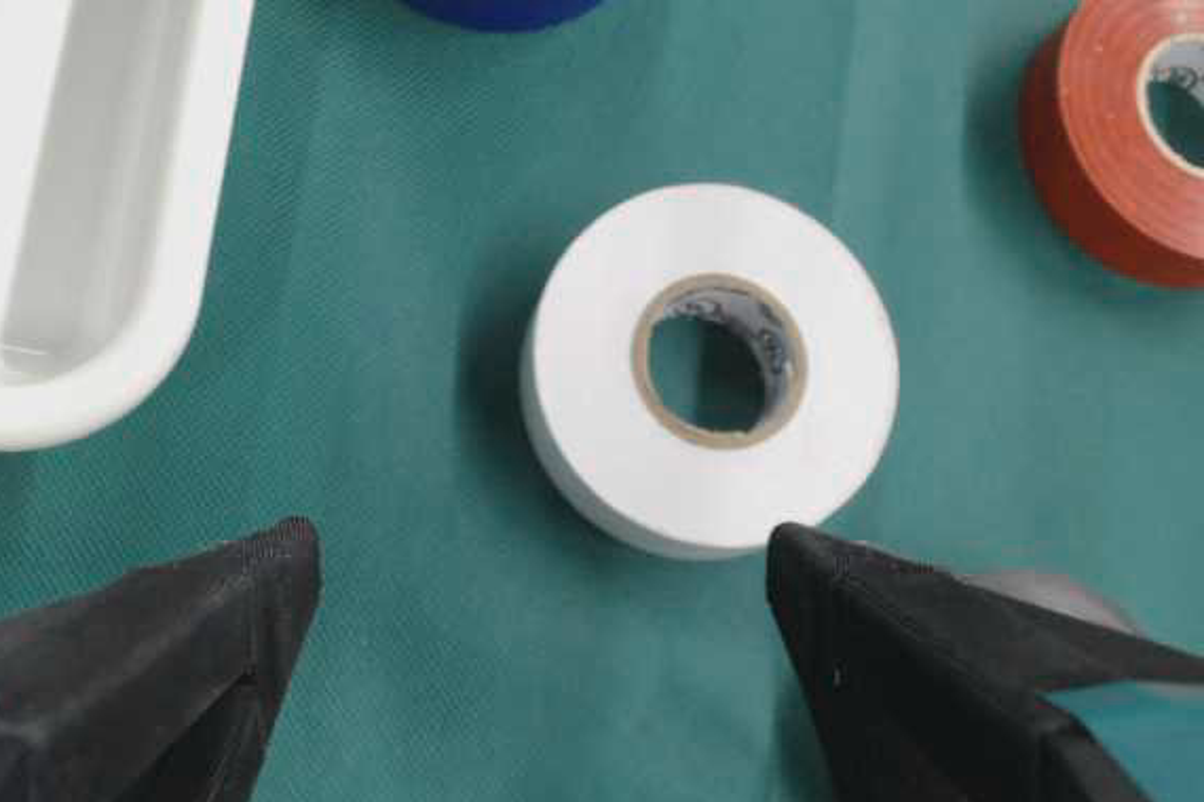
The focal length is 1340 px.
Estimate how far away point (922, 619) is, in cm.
11.8
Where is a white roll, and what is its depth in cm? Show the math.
Pixel: (592, 423)
Opposite edges: (534, 443), (877, 294)
Apparent span = √((877 − 534)² + (443 − 294)²) = 374 px
Actual span ≈ 7.7 cm
Distance from the camera = focal length × actual span ÷ apparent span = 1340 × 7.7 ÷ 374 = 27.6 cm
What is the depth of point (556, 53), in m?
0.294
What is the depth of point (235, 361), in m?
0.269
